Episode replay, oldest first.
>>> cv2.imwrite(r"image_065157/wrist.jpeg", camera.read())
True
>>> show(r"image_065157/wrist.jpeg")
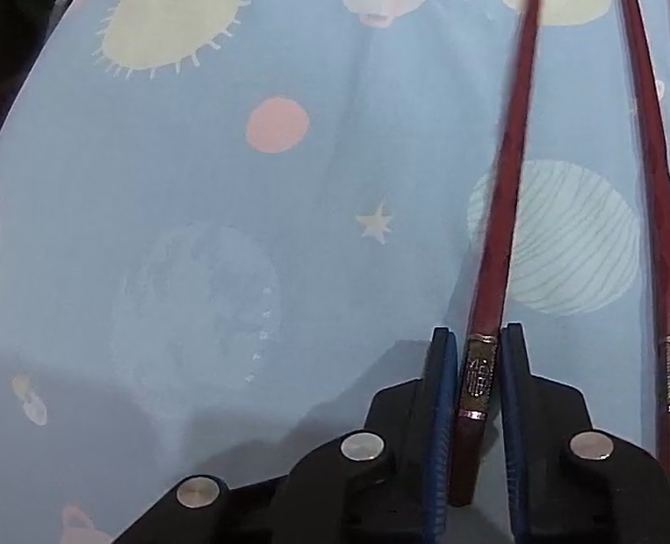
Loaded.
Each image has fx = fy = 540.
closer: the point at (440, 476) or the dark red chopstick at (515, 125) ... The point at (440, 476)
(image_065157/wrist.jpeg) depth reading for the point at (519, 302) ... 12.9 cm
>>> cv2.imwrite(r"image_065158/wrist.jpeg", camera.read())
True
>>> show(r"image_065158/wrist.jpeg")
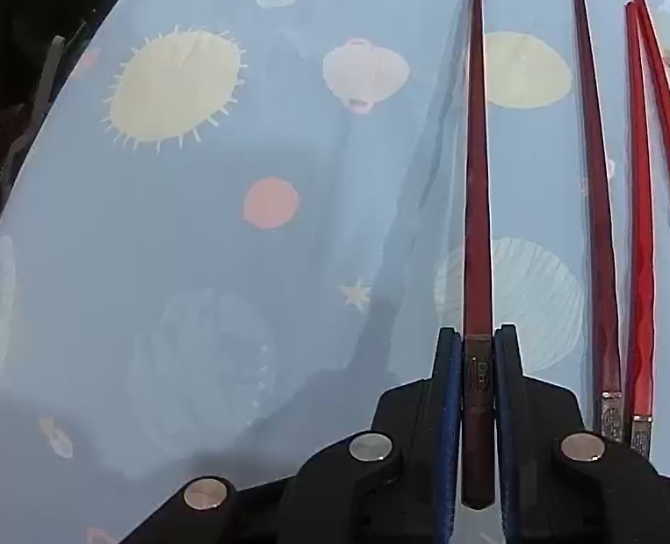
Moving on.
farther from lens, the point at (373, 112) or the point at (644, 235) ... The point at (373, 112)
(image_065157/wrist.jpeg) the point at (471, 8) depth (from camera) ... 16.5 cm
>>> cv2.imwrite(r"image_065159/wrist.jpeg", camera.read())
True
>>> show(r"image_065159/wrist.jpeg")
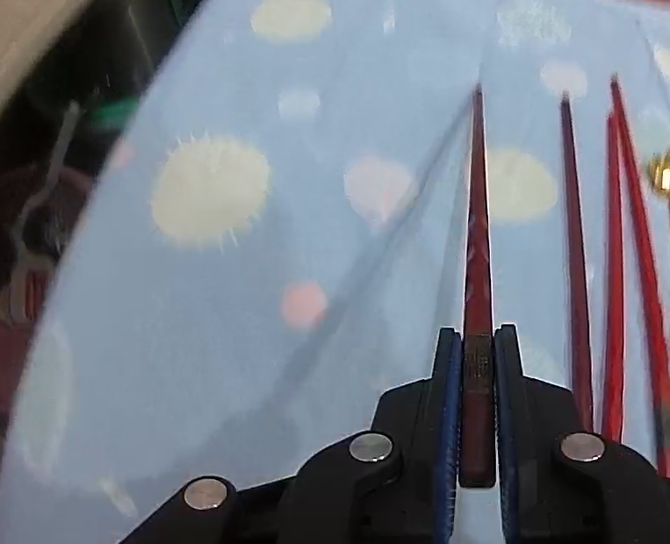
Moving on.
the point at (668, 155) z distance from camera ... 23.7 cm
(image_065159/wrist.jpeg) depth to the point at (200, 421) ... 20.3 cm
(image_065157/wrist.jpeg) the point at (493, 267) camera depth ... 13.1 cm
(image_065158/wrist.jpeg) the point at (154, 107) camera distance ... 21.0 cm
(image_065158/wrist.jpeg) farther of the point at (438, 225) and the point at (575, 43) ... The point at (575, 43)
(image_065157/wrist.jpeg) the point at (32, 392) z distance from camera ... 14.2 cm
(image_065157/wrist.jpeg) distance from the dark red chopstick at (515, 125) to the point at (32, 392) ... 16.6 cm
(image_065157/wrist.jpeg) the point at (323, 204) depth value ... 14.7 cm
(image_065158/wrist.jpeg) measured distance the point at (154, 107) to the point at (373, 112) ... 9.2 cm
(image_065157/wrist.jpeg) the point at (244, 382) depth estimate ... 13.3 cm
